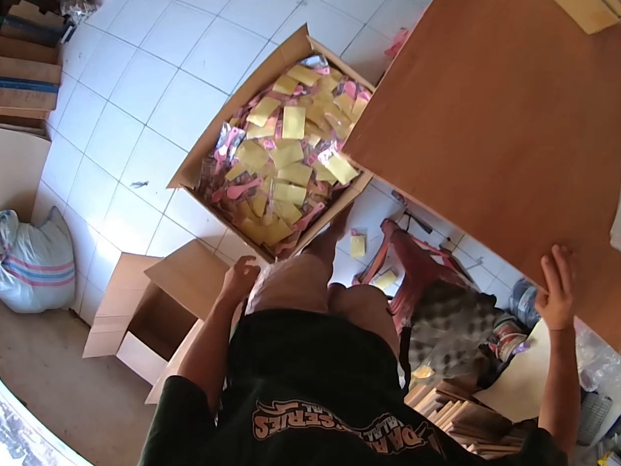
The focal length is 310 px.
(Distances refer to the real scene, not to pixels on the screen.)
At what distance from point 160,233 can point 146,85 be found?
2.593 ft

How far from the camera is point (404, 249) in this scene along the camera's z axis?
997 mm

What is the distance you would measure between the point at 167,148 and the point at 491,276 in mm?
1779

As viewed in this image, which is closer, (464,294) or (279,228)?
(464,294)

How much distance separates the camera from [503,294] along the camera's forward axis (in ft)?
4.73

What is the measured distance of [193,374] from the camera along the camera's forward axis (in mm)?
404

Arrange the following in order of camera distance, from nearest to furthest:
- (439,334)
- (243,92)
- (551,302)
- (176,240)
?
(551,302), (439,334), (243,92), (176,240)

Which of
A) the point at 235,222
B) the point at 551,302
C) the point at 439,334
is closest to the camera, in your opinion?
the point at 551,302

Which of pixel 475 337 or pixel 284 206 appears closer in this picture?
pixel 475 337

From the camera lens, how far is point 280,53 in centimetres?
78.2

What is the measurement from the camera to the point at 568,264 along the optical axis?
374 mm

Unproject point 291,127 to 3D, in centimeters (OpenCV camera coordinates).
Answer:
(-5.6, -30.4, 86.1)

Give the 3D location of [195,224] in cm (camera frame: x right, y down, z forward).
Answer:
(-55.3, -4.1, 141.5)

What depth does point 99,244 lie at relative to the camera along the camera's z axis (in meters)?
1.49

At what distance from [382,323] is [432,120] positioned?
45.4cm

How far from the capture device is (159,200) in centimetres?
138.4

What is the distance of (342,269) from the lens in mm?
1415

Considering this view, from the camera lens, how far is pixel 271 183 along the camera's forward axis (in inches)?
37.02

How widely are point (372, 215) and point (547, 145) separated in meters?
0.94

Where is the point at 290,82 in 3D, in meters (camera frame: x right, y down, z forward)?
(-0.067, -0.461, 0.870)

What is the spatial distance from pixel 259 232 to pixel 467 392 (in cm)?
121.4

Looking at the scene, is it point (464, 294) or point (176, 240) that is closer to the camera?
point (464, 294)

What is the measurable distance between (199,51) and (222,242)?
95.9 cm
